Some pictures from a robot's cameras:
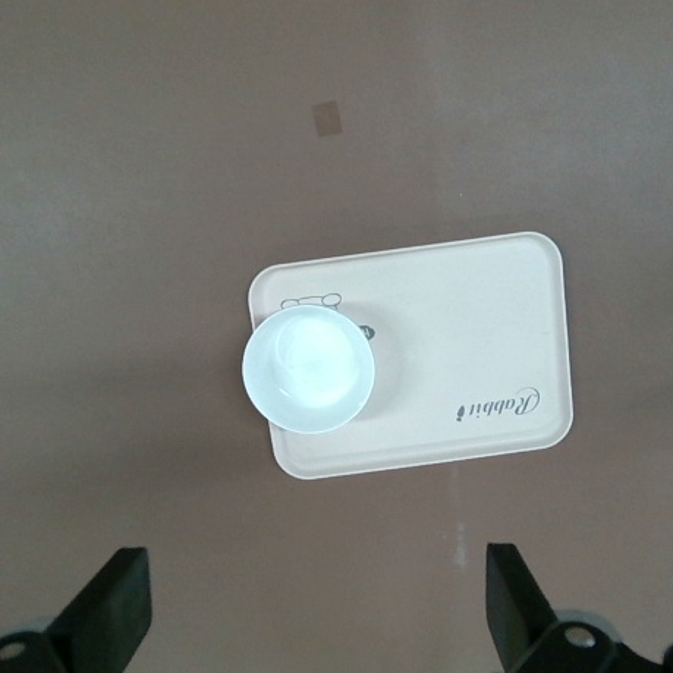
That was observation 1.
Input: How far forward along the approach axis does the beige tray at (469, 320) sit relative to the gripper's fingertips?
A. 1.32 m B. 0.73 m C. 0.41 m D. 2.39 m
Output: C
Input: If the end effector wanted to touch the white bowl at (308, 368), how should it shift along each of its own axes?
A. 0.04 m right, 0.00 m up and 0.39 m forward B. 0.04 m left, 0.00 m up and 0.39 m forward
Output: B
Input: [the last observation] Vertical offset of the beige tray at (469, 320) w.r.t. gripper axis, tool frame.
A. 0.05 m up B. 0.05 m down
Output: A
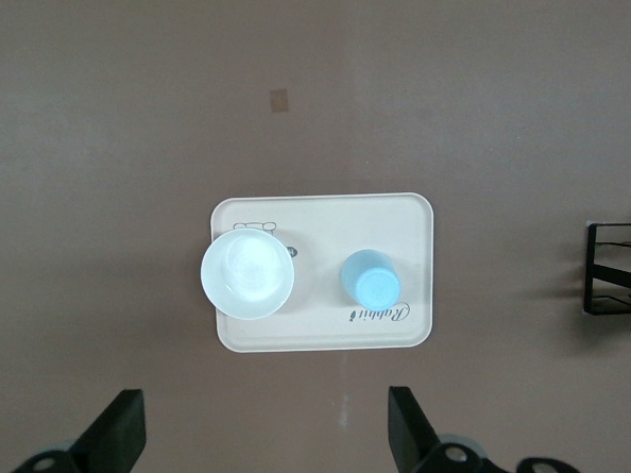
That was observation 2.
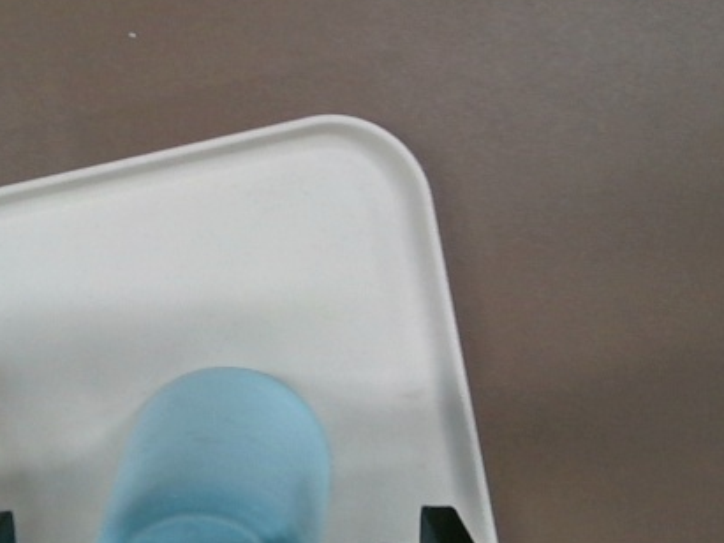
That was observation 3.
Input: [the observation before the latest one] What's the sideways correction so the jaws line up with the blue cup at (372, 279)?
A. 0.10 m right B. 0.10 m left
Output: A
